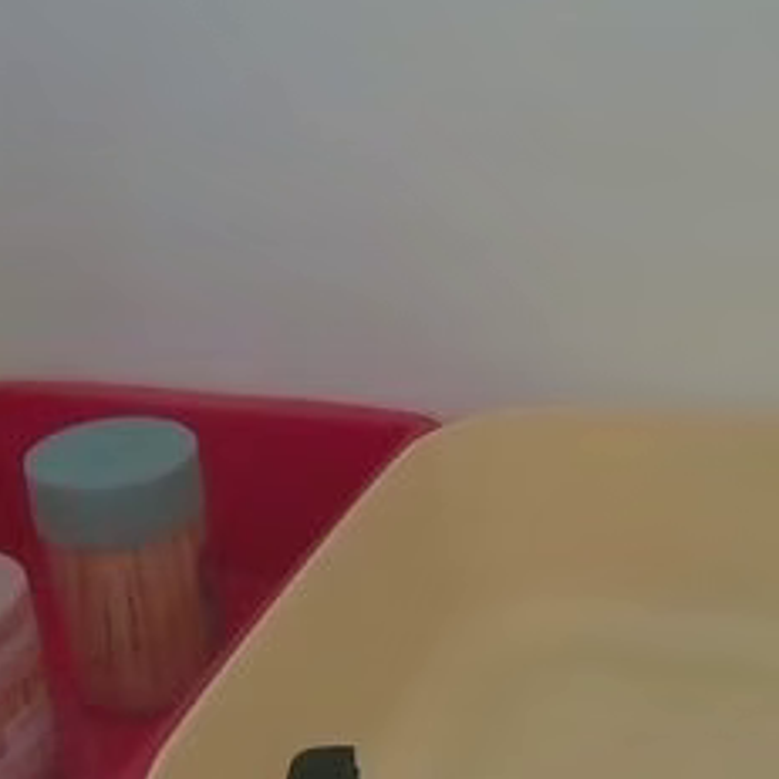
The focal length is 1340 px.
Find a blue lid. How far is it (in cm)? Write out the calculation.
Pixel: (116, 487)
Edges: (28, 483), (200, 483)
Size in pixels = 200 − 28 = 172 px
Actual size ≈ 4.7 cm
Distance = focal length × actual size / size in pixels = 1340 × 4.7 / 172 = 36.6 cm
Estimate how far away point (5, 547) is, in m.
0.486
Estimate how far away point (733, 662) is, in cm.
44.1
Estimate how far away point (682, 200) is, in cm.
42.0
